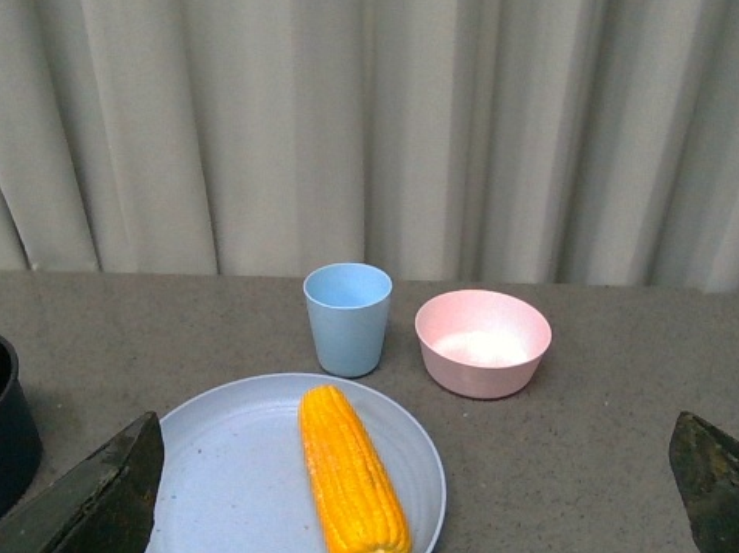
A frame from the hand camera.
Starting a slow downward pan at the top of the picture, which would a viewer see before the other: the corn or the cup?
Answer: the cup
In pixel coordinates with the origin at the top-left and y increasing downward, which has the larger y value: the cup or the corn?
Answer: the corn
